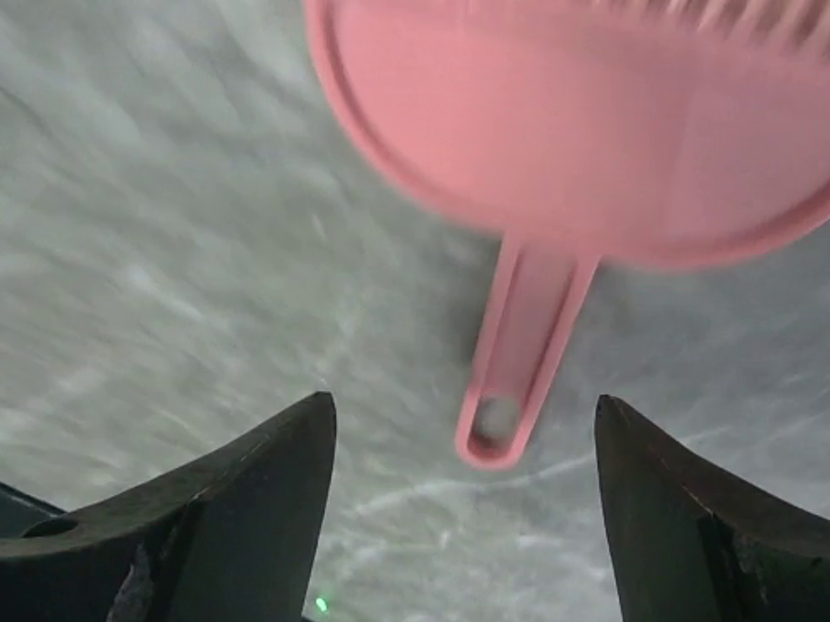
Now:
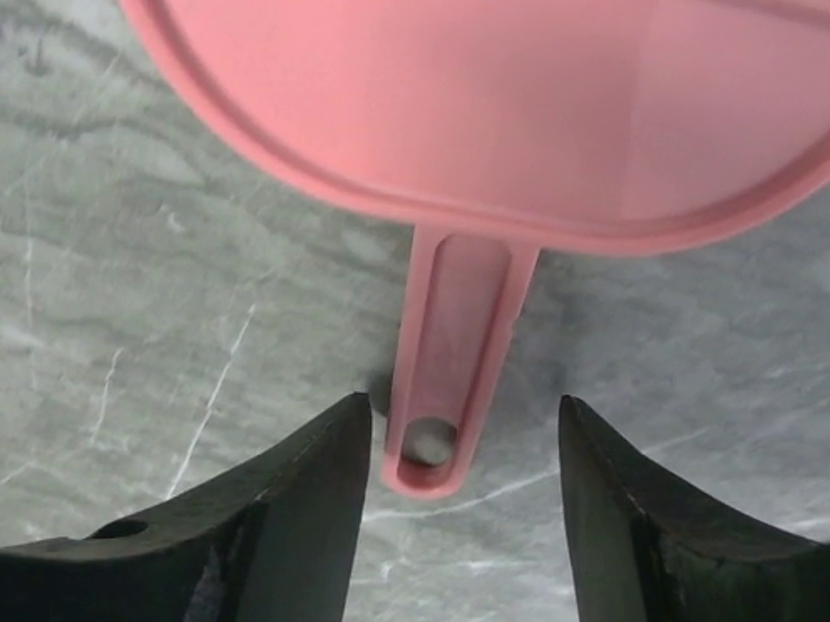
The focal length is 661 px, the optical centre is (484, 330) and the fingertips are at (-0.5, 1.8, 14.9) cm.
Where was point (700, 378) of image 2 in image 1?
[726, 380]
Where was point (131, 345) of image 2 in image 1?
[265, 318]
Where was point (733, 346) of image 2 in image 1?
[755, 354]
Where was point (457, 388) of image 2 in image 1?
[523, 373]
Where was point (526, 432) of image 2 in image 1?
[577, 416]
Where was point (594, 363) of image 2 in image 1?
[638, 360]
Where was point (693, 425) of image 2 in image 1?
[720, 422]
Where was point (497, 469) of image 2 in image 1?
[550, 449]
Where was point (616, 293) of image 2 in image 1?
[659, 301]
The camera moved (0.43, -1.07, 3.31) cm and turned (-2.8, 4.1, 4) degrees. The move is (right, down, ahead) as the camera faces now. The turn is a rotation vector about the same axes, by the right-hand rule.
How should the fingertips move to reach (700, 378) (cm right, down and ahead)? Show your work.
Match in image 1: (726, 380)
Lens distortion: small
Corrected for the turn = (726, 380) rotated by (2.8, -4.1, -4) degrees = (675, 332)
Parallax in y = 332 − 378 = -46 px
Pixels from centre = 332 − 330 = 2 px
Depth = (focal length × move down − pixels from centre × move ahead) ÷ parallax = (661 × (-1.07) − 2 × 3.31) ÷ (-46) = (-707.27 − 6.62) ÷ (-46) = -713.89 ÷ (-46) = 15.5 cm
Right of the camera = (x − centre x) × depth ÷ focal length = (700 − 484) × 15.5 ÷ 661 = 5.1 cm
Down from the camera = (y − centre y) × depth ÷ focal length = (378 − 330) × 15.5 ÷ 661 = 1.1 cm
Offset = (right, down, depth) − fingertips = (5.1, 1.1, 15.5) − (-0.5, 1.8, 14.9) = (5.6, -0.7, 0.6) cm
Is that point where the fingertips would close? no
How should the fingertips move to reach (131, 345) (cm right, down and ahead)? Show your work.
Match in image 1: (265, 318)
Lens distortion: small
Corrected for the turn = (265, 318) rotated by (2.8, -4.1, -4) degrees = (209, 302)
Parallax in x = 209 − 131 = 78 px
Pixels from centre = 209 − 484 = -275 px
Depth = (focal length × move right − pixels from centre × move ahead) ÷ parallax = (661 × 0.43 − (-275) × 3.31) ÷ 78 = (284.23 − (-910.25)) ÷ 78 = 1194.48 ÷ 78 = 15.3 cm
Right of the camera = (x − centre x) × depth ÷ focal length = (131 − 484) × 15.3 ÷ 661 = -8.2 cm
Down from the camera = (y − centre y) × depth ÷ focal length = (345 − 330) × 15.3 ÷ 661 = 0.3 cm
Offset = (right, down, depth) − fingertips = (-8.2, 0.3, 15.3) − (-0.5, 1.8, 14.9) = (-7.7, -1.5, 0.4) cm
Is that point where the fingertips would close? no
